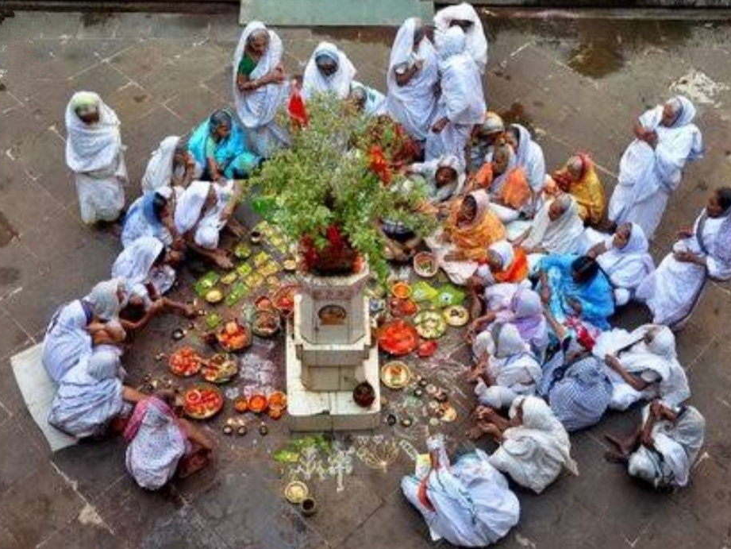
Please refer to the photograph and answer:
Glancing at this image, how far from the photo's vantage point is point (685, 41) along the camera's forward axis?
11.9m

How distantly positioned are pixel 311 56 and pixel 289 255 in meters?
3.21

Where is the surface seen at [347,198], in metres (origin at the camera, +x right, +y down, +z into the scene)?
(-0.13, -0.52, 6.11)

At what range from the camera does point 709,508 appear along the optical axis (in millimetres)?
7475

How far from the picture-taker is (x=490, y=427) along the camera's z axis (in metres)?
7.65

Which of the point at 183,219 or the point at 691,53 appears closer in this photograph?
the point at 183,219

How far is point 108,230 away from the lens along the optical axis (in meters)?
9.32

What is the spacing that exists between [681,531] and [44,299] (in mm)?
6208

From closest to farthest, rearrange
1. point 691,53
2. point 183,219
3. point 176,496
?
point 176,496 → point 183,219 → point 691,53

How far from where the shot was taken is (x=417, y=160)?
10062mm

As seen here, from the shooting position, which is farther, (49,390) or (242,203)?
(242,203)

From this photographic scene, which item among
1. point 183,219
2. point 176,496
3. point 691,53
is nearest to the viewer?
point 176,496

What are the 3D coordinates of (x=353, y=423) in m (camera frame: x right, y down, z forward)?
(-0.10, 1.31, 7.78)

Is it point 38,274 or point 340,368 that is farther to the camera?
point 38,274

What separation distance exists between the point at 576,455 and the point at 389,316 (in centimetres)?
218

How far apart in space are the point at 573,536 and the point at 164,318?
13.9 feet

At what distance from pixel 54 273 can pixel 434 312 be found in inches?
150

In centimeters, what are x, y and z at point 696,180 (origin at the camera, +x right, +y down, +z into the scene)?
(380, -107, 1012)

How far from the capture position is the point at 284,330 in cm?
850

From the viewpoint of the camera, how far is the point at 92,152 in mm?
8942

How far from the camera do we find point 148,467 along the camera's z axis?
7.15m

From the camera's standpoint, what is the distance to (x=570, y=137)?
10510mm

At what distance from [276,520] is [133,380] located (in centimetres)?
192
